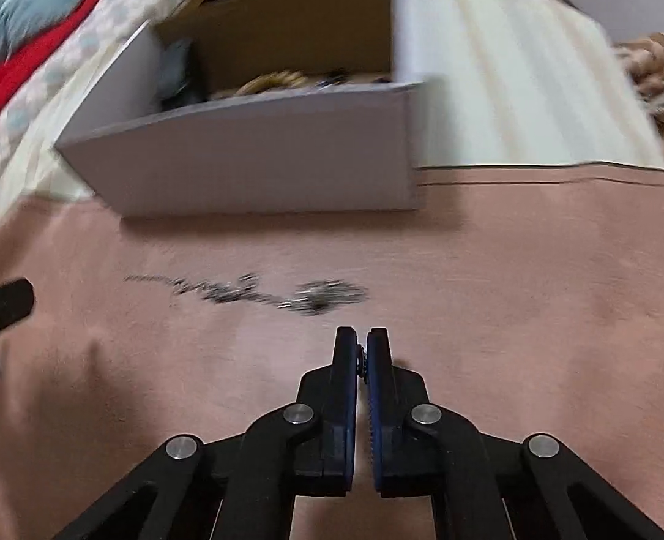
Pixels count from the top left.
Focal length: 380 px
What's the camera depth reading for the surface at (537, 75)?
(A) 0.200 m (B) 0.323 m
A
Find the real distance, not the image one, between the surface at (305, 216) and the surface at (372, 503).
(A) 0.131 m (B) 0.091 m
A
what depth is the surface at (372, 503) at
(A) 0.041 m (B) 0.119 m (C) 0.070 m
B
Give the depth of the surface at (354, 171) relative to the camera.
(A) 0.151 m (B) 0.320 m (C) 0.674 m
A
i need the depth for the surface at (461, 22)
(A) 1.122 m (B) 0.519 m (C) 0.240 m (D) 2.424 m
C
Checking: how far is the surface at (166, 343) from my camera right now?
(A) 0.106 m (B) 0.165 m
B
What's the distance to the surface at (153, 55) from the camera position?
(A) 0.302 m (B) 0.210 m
B
